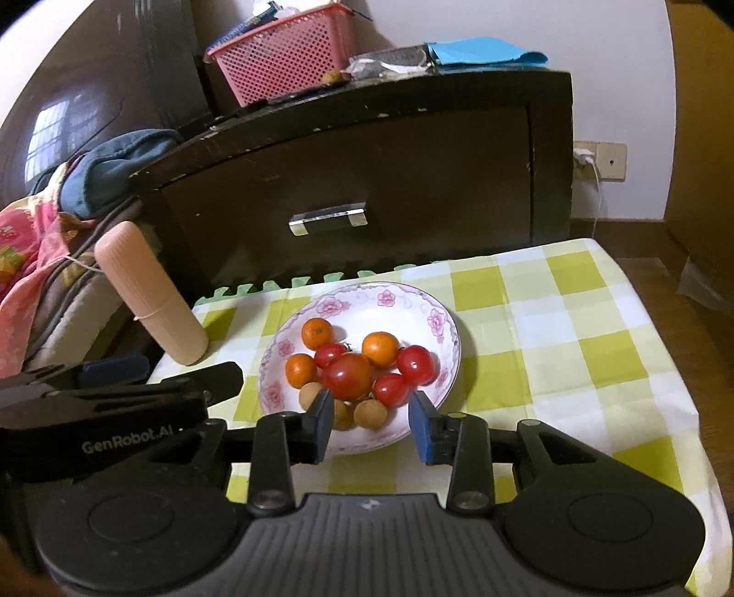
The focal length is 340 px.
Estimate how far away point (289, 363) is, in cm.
29.9
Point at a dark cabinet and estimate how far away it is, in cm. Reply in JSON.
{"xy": [413, 184], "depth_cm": 33.2}
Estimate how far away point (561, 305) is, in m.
0.296
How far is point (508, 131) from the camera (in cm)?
27.1
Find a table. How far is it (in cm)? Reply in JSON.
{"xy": [573, 331], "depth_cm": 27.4}
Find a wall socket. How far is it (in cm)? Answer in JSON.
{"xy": [601, 161], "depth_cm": 57.4}
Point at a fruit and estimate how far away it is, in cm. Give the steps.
Location: (358, 368)
Edge pixels: (333, 360), (367, 394)
Span in pixels = sqrt((367 - 333)**2 + (394 - 360)**2) = 48 px
Real span ~ 3.9 cm
Depth = focal length * real span / span in pixels = 340 * 3.9 / 48 = 27.6 cm
